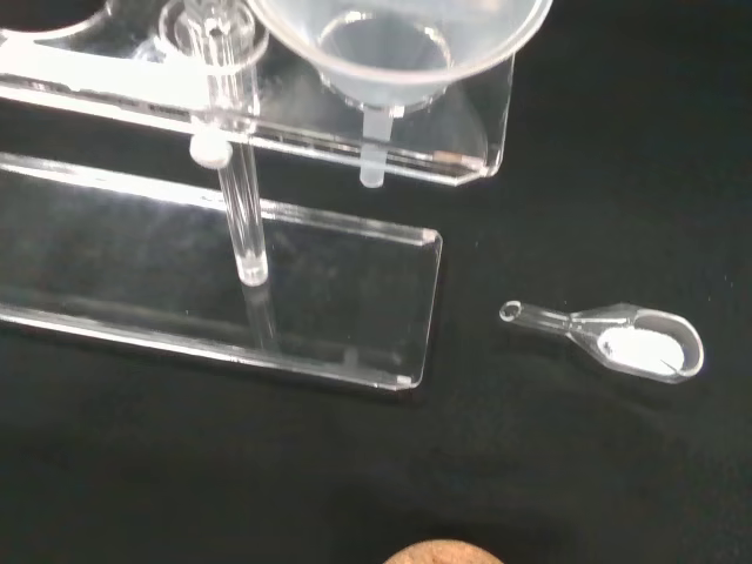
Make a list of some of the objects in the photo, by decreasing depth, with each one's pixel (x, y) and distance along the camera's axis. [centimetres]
clear acrylic rack: [234, 276]; 38.9 cm
glass weighing scoop: [663, 347]; 38.6 cm
white powder: [656, 353]; 38.5 cm
glass weighing scoop: [388, 59]; 23.8 cm

